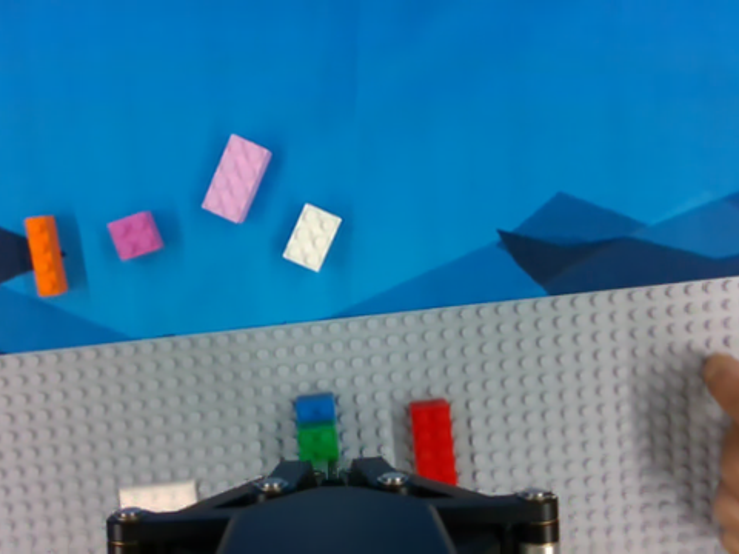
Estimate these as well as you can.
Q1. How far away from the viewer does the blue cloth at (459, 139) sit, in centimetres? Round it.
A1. 29 centimetres

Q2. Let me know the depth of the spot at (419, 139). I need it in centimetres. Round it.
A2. 29 centimetres

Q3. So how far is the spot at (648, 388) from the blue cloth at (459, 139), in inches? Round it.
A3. 5 inches

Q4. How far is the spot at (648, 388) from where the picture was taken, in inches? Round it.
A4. 12 inches

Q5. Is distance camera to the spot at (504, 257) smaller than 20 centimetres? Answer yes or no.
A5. no

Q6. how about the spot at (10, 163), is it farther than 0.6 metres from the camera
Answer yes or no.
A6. no

